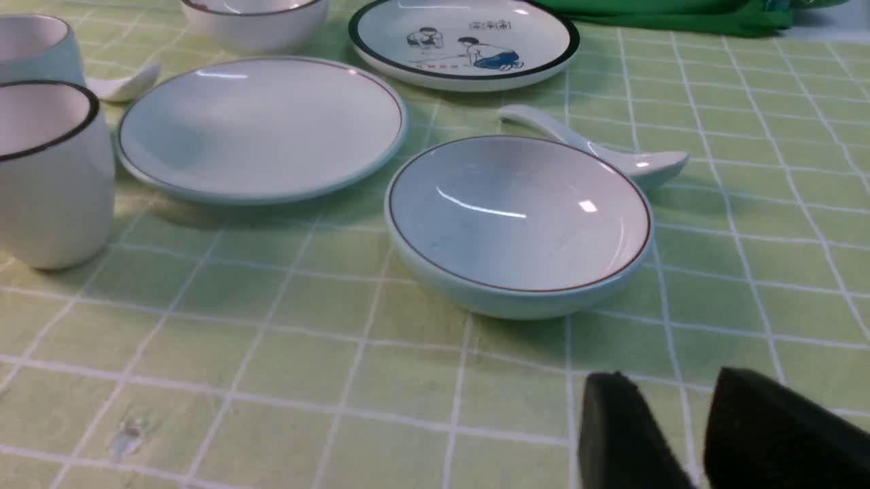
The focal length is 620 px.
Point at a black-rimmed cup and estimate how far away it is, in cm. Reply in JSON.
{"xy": [47, 169], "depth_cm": 26.4}
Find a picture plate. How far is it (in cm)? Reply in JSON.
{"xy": [462, 40], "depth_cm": 53.7}
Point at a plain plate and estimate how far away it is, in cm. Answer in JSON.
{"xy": [262, 130], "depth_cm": 41.5}
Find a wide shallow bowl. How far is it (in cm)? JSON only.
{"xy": [517, 217], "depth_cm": 35.5}
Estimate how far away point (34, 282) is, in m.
0.307
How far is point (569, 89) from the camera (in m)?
0.485
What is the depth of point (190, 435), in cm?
24.8
